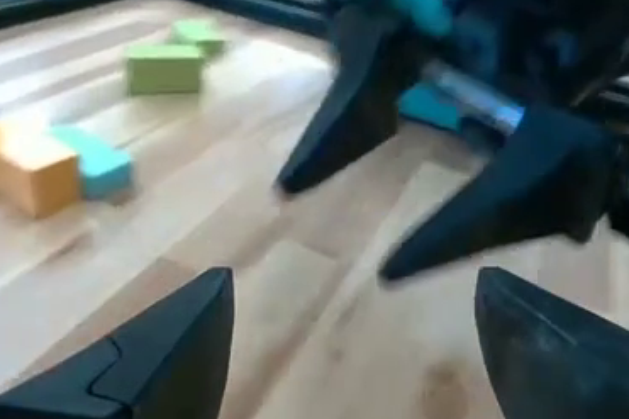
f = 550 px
left or right of the gripper, the orange-yellow block @ column 26, row 163? Use a full sentence.
In this image, the orange-yellow block @ column 26, row 163 sits on the gripper's left.
how much further forward from the jaw tips to the teal block @ column 105, row 162
Use a full sentence.
Moving straight along its axis, the tool tip reaches the level of the teal block @ column 105, row 162 after 21.1 cm.
Relative to where the hand is now, is the teal block @ column 105, row 162 left or right? Use a full sentence.
Relative to my fingers, the teal block @ column 105, row 162 is on my left.
